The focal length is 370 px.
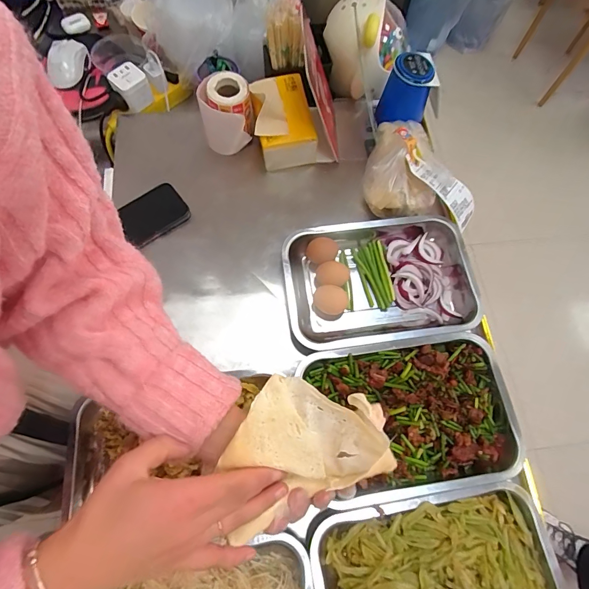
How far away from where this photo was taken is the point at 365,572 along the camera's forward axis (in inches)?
18.06

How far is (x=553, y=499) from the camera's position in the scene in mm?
1219

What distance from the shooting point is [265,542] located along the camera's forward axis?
0.471 metres

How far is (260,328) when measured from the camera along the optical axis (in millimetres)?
616

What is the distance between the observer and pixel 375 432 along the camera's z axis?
0.315 meters

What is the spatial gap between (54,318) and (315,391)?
0.234 meters

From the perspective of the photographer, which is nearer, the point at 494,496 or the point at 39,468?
the point at 494,496

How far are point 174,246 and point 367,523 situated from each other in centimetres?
50.4

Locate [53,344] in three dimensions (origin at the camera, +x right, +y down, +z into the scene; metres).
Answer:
(-0.203, 0.042, 0.315)

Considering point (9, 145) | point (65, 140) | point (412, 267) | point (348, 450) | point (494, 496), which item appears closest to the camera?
point (9, 145)

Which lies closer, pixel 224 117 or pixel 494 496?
pixel 494 496

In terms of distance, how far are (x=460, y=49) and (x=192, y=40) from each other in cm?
146.4

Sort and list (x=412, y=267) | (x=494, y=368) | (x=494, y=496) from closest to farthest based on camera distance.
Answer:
(x=494, y=496), (x=494, y=368), (x=412, y=267)

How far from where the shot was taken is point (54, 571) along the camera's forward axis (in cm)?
24.6

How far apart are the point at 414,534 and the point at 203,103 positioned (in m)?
0.692

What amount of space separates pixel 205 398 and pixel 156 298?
4.72 inches

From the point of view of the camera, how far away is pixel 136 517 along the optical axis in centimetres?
26.2

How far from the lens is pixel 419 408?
53.3 centimetres

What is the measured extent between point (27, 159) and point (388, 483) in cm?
52.6

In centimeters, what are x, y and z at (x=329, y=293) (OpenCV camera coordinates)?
(5.5, -0.1, 58.4)

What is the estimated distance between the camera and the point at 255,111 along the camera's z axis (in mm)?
658

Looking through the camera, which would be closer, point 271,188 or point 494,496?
point 494,496

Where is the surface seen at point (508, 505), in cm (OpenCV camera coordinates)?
(28.8, 28.5, 50.5)
